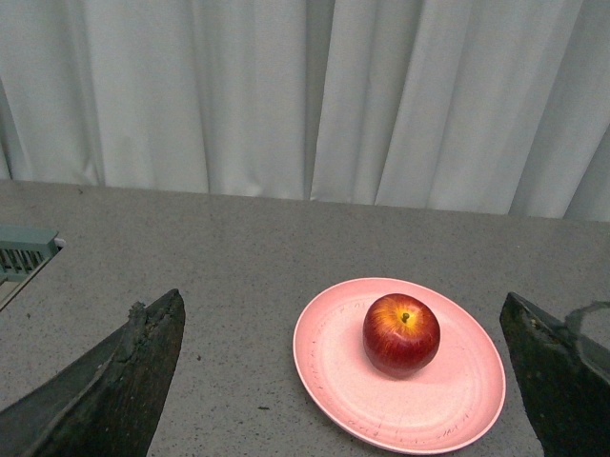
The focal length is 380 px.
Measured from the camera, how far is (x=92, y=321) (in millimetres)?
456

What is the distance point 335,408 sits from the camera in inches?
14.48

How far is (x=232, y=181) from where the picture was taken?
2.424 feet

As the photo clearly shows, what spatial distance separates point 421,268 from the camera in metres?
0.586

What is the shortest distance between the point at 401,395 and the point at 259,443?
0.150 m

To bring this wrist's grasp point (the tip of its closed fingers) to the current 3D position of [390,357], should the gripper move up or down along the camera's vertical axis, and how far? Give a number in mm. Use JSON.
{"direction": "down", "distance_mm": 104}

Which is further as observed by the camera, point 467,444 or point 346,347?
point 346,347

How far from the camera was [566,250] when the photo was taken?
0.653m

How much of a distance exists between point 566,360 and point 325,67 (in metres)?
0.626

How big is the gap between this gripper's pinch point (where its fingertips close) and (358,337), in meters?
0.367

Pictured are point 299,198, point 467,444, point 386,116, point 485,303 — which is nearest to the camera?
point 467,444

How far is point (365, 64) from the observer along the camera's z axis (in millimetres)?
604

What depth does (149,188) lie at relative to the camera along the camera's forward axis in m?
0.749

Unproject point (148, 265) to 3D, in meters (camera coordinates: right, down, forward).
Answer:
(-0.227, 0.045, 0.551)

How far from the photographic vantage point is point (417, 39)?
570 millimetres

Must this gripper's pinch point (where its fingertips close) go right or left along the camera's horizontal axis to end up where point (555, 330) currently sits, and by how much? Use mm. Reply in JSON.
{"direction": "right", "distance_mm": 44}

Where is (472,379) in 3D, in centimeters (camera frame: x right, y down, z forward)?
(18.0, 15.6, 40.5)

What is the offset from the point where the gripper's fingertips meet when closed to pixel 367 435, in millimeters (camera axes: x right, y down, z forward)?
(48, 166, 244)

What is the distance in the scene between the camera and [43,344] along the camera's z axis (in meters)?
0.424

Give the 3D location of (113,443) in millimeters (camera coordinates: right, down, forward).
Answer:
(-35, 39, 70)

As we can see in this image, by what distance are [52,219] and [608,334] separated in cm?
84.6

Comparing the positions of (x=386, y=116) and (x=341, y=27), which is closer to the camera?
(x=341, y=27)

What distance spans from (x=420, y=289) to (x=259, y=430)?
0.266m

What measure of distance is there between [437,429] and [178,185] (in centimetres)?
60.5

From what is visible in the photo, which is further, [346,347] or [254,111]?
[254,111]

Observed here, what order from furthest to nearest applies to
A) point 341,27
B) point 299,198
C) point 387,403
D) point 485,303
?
point 299,198
point 341,27
point 485,303
point 387,403

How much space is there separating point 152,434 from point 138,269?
1.638ft
